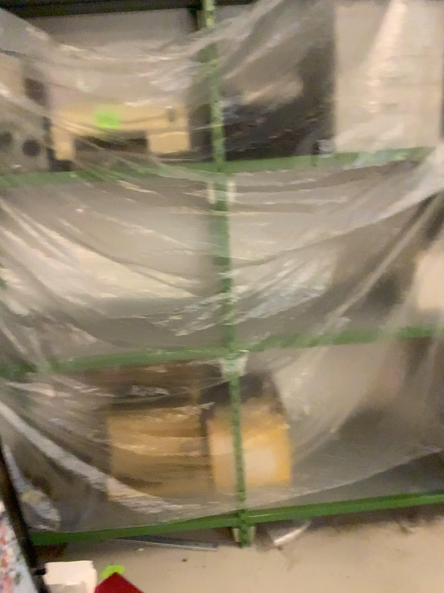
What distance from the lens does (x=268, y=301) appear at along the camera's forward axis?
1.77 m

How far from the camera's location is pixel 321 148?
65.6 inches

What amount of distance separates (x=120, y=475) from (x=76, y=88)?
1.40 metres

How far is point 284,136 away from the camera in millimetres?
1640

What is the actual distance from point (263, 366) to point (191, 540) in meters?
0.87

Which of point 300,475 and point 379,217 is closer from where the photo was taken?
point 379,217

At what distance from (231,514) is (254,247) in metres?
1.15

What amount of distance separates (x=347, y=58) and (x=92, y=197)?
96 cm

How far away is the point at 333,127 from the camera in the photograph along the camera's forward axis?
1.68m

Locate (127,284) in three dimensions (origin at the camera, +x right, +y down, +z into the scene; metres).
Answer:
(-0.32, -0.02, 1.69)

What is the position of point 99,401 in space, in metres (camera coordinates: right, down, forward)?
(-0.44, 0.40, 1.78)

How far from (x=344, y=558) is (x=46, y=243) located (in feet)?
5.38

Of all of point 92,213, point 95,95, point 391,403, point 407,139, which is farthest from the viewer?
point 391,403

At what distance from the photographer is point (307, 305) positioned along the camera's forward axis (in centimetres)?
180

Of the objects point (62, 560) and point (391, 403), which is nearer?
point (391, 403)

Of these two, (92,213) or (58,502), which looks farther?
(58,502)

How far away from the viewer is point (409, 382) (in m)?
1.85

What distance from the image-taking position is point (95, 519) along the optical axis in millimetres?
2072

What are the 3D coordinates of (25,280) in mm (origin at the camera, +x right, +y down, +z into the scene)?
(-662, -33, 1663)

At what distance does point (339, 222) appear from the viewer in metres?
1.63

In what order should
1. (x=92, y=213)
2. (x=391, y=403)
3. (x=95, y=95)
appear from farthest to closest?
(x=391, y=403) > (x=92, y=213) > (x=95, y=95)

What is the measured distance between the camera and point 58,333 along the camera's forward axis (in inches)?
69.3

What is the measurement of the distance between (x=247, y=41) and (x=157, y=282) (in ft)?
2.67
